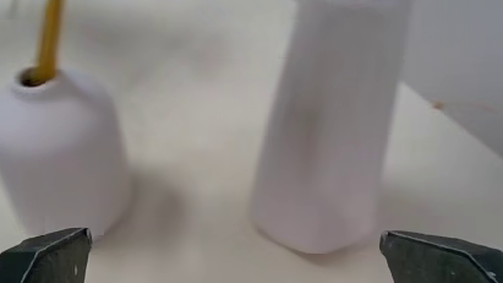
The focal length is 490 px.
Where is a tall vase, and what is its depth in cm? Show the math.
Location: (315, 202)
Edge pixels: (274, 102), (390, 121)
Apparent size = sqrt((390 - 274)**2 + (121 - 102)**2) = 118 px
True size ~ 5.4 cm
Distance = focal length * true size / apparent size = 490 * 5.4 / 118 = 22.4 cm
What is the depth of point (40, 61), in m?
0.23
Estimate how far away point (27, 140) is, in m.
0.23
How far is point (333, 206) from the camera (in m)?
0.24
